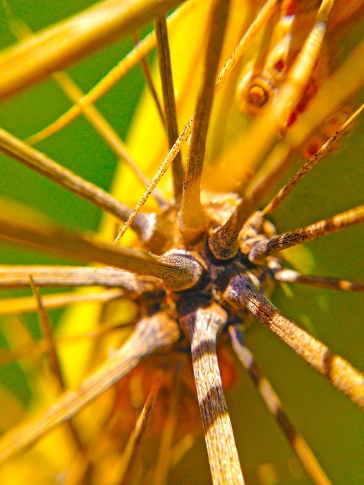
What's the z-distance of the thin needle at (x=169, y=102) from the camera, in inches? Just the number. 1.9
